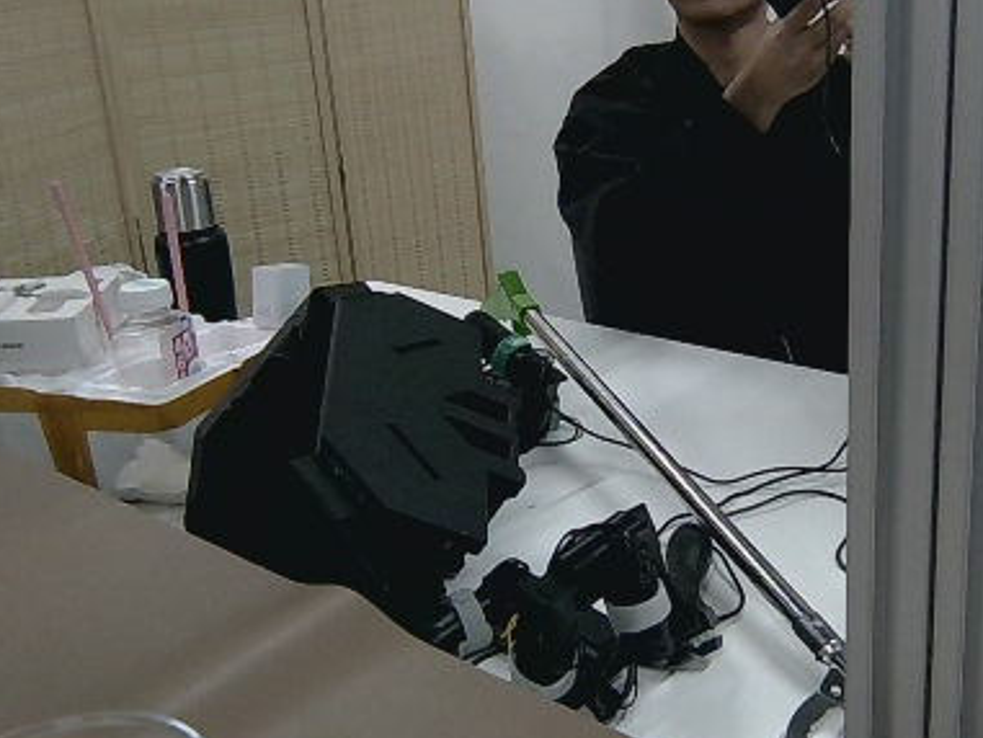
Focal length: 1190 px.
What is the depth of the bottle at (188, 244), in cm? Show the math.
Physical size: about 7.2 cm
Edge pixels: (154, 249), (229, 240)
Apparent size = sqrt((229 - 154)^2 + (249 - 240)^2) = 76 px
Distance = focal length * physical size / apparent size = 1190 * 7.2 / 76 = 112.7 cm
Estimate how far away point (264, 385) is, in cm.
88.9
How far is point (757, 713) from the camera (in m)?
0.714
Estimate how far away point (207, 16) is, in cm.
204.0
